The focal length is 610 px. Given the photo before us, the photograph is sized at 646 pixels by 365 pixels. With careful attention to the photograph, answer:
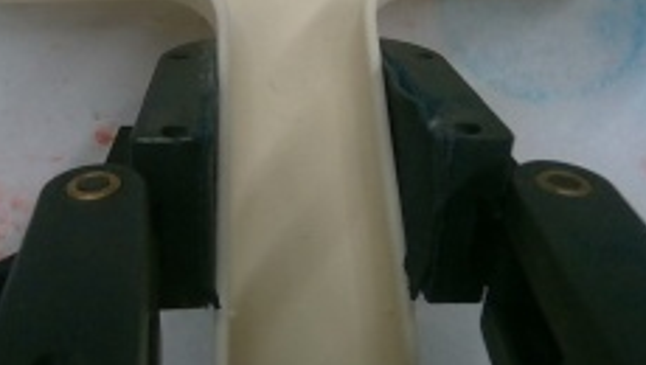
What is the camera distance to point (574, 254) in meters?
0.066

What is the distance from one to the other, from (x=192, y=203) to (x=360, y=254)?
0.034m

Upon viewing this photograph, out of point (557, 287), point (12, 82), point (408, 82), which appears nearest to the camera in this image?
point (557, 287)

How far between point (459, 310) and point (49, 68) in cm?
9.7

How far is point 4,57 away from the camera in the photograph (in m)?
0.123

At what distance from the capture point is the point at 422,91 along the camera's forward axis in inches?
3.44

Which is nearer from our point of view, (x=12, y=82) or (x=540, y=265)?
(x=540, y=265)

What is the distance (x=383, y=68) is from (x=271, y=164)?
24mm

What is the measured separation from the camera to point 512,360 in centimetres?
7.8

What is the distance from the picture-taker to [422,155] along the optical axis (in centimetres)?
8.3

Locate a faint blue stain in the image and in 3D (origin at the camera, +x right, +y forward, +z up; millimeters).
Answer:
[568,49], at (52, 134, 29)

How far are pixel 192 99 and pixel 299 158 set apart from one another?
0.99 inches

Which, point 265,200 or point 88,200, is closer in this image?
point 88,200

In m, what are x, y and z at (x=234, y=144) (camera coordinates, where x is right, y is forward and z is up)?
(-0.015, 0.102, 0.006)

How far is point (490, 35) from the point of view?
133 millimetres

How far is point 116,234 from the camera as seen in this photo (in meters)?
0.066

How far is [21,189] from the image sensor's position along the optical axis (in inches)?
4.76

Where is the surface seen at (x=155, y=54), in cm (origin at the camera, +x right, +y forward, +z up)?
(-3.6, 12.6, 2.7)
